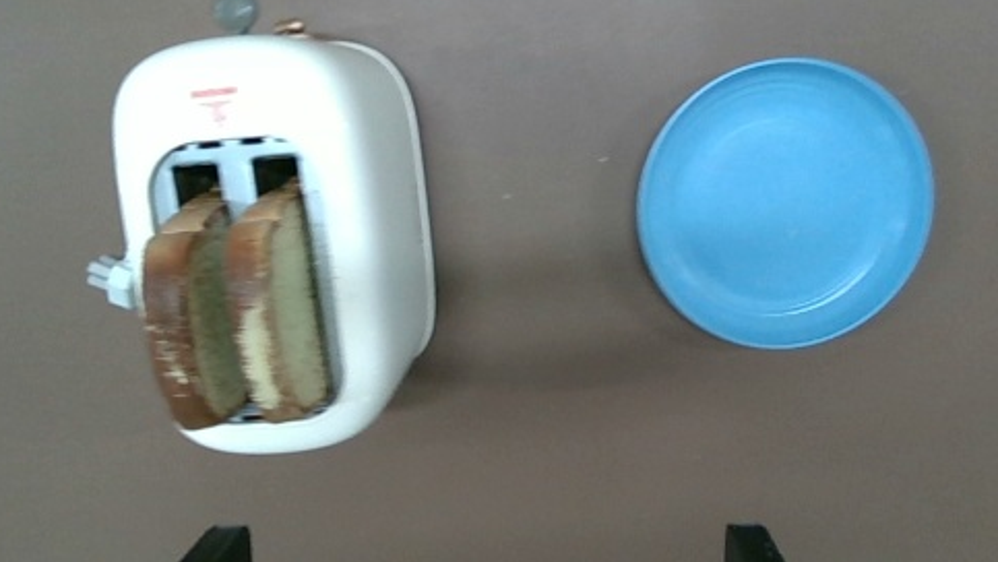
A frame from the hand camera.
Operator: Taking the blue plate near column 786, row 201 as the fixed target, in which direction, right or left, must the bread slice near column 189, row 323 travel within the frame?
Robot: right
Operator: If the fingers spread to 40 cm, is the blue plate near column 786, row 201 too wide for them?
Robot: no
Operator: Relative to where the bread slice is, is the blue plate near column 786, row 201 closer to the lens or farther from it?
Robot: farther
